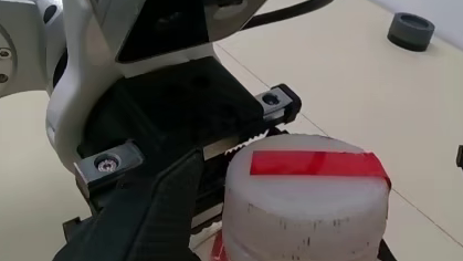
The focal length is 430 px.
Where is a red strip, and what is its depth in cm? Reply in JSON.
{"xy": [319, 166], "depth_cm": 10.8}
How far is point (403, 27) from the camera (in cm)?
61.0
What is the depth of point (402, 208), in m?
0.34
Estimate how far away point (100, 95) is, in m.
0.14
